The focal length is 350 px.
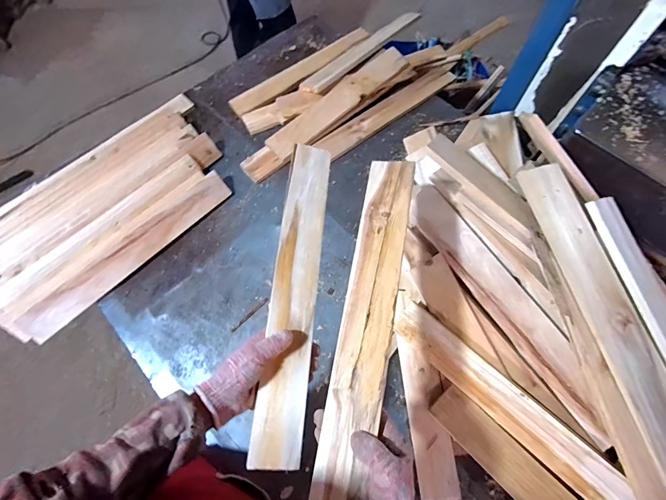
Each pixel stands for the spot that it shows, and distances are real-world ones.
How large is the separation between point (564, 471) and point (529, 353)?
0.177 m

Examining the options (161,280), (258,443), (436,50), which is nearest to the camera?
(258,443)

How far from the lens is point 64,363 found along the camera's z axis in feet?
4.363

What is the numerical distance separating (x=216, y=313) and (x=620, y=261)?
736 mm

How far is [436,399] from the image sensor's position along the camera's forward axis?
2.043 feet

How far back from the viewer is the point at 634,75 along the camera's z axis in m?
0.644

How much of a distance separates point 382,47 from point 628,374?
928mm

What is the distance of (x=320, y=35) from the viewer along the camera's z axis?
1063 mm

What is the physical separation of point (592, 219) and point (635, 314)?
0.156 meters

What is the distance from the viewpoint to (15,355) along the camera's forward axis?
132.3 centimetres

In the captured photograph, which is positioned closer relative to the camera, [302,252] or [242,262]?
[302,252]

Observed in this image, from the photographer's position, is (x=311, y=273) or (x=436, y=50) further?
(x=436, y=50)

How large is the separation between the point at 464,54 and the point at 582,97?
71.9cm

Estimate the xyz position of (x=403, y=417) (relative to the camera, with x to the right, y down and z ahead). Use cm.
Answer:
(13.1, 31.0, 64.2)

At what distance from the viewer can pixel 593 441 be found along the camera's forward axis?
1.755 ft

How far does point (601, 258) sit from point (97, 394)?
157.9cm

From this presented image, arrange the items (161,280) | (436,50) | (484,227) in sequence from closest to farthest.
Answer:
(484,227) → (161,280) → (436,50)

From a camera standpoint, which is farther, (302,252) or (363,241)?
(302,252)

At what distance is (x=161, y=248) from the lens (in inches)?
31.04

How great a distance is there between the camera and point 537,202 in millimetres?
584

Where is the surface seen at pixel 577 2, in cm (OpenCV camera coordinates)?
(43.5, -44.0, 61.4)

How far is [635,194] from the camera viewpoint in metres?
0.592

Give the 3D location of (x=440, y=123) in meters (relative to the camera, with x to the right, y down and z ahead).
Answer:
(0.282, -0.331, 0.908)
